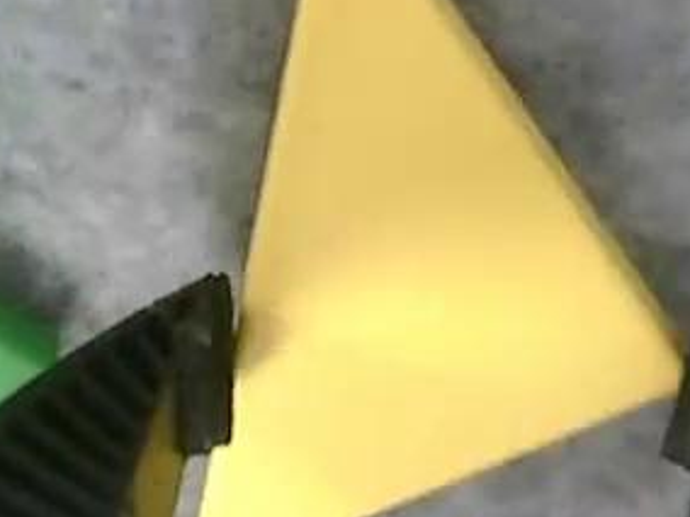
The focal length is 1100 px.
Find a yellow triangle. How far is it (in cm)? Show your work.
Position in the image: (448, 316)
Edge pixels: (259, 215), (646, 288)
Apparent size = sqrt((646 - 259)^2 + (288 - 215)^2) = 394 px
Physical size: about 4.1 cm
Depth = focal length * physical size / apparent size = 1100 * 4.1 / 394 = 11.4 cm
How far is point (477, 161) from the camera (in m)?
0.106
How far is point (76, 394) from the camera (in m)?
0.101
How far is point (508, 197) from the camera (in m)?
0.108
